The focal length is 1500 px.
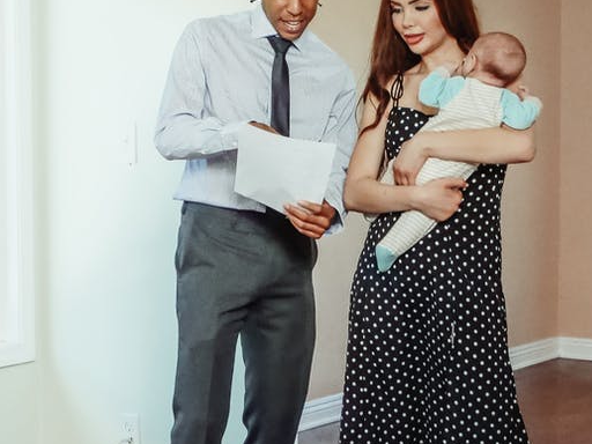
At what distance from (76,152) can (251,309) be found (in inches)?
47.7

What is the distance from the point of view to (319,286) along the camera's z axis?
19.0ft

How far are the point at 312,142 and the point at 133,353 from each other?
1405mm

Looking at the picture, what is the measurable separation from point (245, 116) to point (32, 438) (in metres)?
1.60

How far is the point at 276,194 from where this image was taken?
128 inches

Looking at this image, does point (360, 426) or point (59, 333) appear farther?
point (59, 333)

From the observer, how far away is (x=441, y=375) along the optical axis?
3117 millimetres

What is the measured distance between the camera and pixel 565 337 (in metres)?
7.47

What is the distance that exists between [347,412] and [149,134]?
1.36 meters

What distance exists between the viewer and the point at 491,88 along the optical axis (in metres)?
3.02

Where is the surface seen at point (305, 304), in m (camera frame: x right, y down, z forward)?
(0.02, 0.19, 3.49)

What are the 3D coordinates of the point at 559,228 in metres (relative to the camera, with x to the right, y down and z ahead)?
(1.29, 0.03, 7.46)

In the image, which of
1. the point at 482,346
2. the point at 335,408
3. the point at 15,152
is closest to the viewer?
the point at 482,346

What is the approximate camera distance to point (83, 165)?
4.43 meters

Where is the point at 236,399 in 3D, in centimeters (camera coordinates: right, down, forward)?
(-17, 50, 423)

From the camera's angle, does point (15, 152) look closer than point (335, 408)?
Yes

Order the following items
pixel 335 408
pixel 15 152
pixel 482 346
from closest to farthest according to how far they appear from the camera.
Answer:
pixel 482 346 < pixel 15 152 < pixel 335 408

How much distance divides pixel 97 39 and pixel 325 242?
1.72 m

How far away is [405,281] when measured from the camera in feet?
10.3

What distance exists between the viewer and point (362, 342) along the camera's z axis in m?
3.19

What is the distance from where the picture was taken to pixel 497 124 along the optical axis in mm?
3041

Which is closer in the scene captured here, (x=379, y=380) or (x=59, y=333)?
(x=379, y=380)

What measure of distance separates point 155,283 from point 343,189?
3.77 ft
